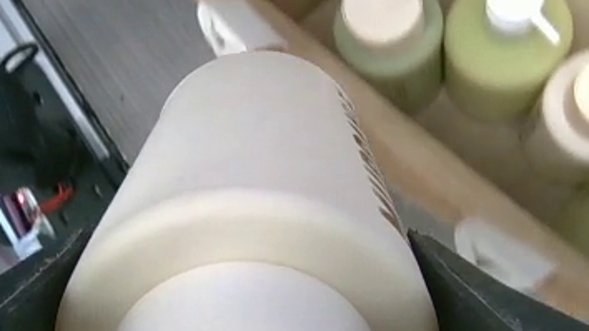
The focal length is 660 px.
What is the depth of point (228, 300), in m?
0.092
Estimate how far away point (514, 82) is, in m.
0.403
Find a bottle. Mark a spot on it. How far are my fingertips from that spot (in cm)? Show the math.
Where the fingertips would meet: at (247, 245), depth: about 14.9 cm
Bottle: at (508, 30), depth: about 37.1 cm
Forward = object depth - fingertip depth = 37.1 - 14.9 = 22.2 cm
Right of the fingertips: about 14.5 cm
Down from the fingertips: about -9.6 cm
Total distance = sqrt(forward^2 + right^2 + down^2) = sqrt(22.2^2 + 14.5^2 + (-9.6)^2) = 28.2 cm
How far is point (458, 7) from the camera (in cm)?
40.9
